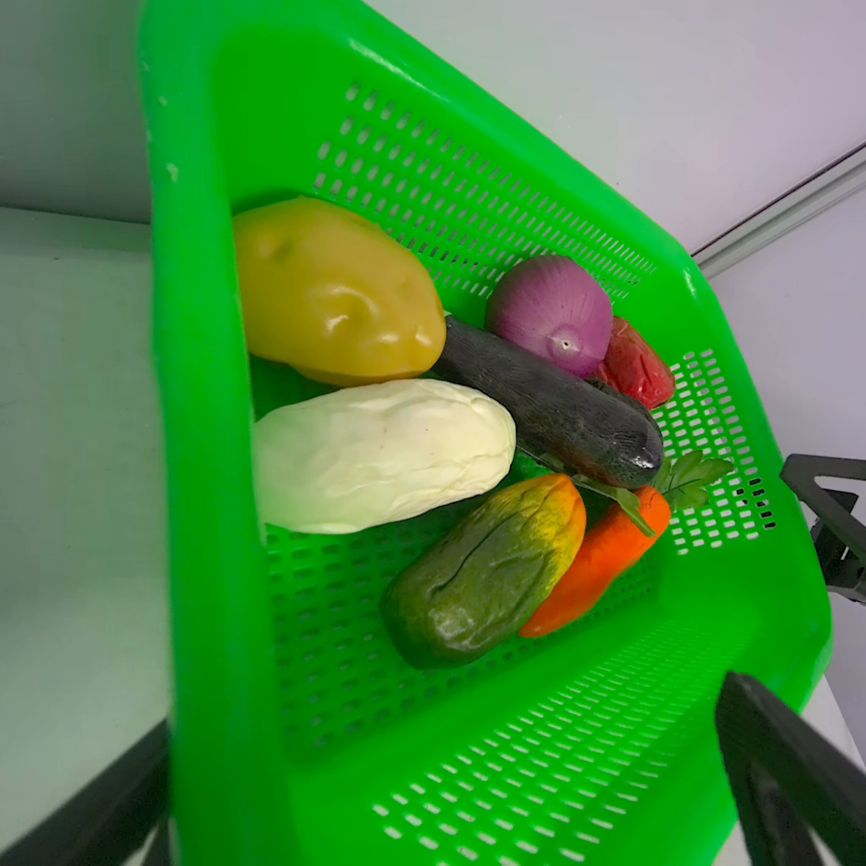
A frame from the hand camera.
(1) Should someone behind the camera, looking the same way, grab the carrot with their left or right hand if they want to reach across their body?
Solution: Left.
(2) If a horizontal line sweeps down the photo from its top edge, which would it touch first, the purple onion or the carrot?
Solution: The purple onion.
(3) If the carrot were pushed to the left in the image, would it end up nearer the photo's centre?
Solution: Yes.
